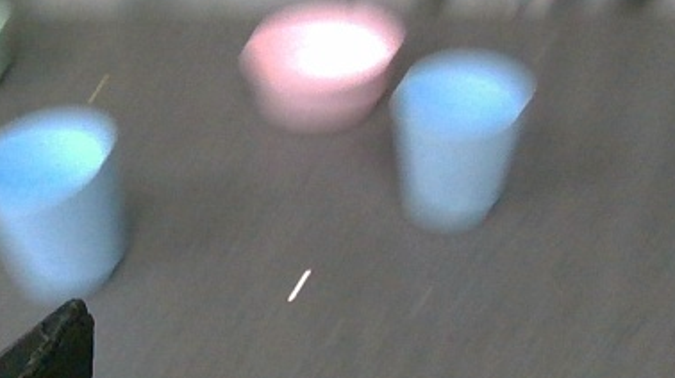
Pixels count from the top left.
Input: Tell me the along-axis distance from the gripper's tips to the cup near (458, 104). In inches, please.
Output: 12.7 in
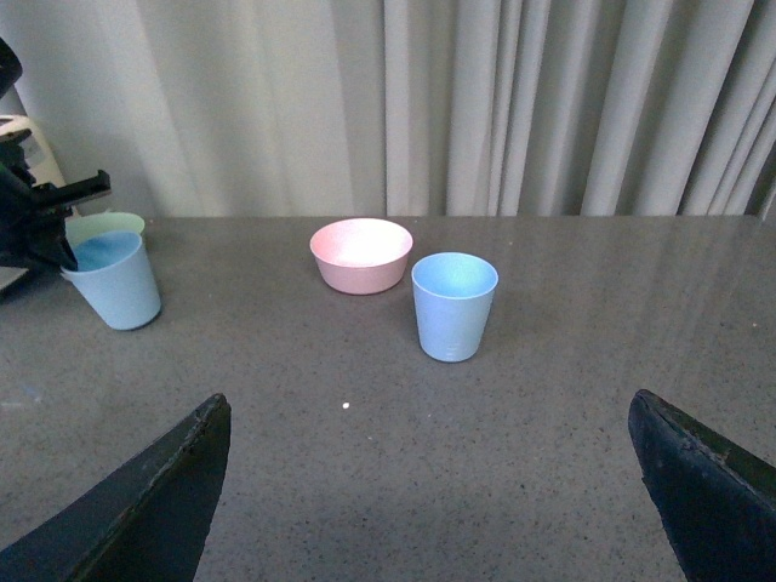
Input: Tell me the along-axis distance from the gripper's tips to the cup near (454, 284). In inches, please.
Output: 13.6 in
